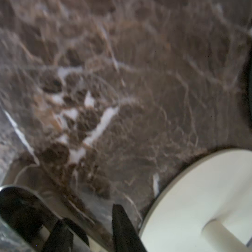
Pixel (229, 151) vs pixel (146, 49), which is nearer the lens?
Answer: pixel (146, 49)
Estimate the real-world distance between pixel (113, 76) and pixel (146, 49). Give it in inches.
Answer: 0.8 inches
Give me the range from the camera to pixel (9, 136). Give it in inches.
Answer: 2.5 inches
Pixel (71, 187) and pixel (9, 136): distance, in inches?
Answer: 1.7 inches
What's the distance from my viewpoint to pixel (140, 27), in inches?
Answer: 3.1 inches
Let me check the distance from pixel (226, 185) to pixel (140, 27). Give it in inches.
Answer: 5.1 inches
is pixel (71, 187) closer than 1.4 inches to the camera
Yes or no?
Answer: no
